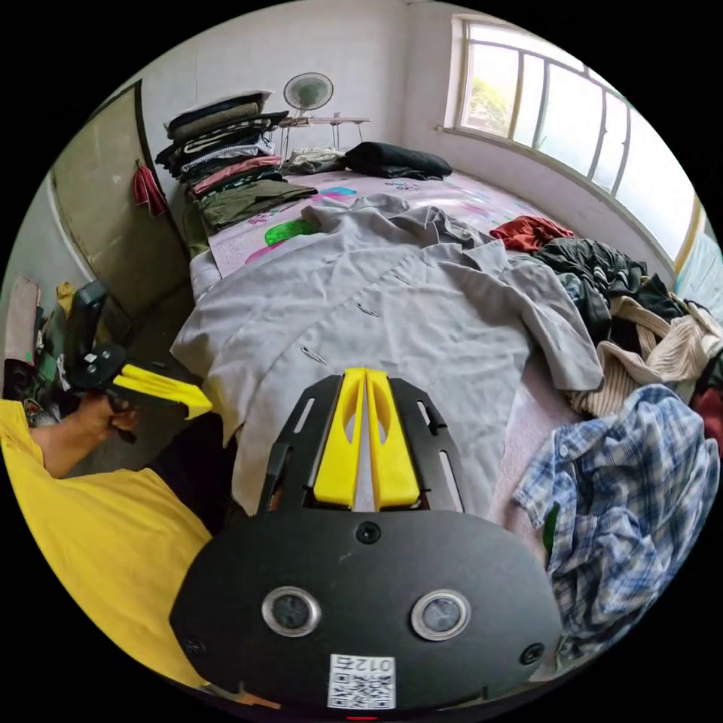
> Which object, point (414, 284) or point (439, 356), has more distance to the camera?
point (414, 284)
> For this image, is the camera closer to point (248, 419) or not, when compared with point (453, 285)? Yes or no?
yes
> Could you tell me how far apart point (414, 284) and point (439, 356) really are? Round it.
0.14 metres
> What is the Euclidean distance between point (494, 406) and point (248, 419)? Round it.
0.26 metres
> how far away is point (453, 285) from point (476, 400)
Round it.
0.20 metres
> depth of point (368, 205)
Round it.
0.37 metres
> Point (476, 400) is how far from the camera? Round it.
0.21 metres
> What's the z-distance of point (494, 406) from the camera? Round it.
0.20 metres
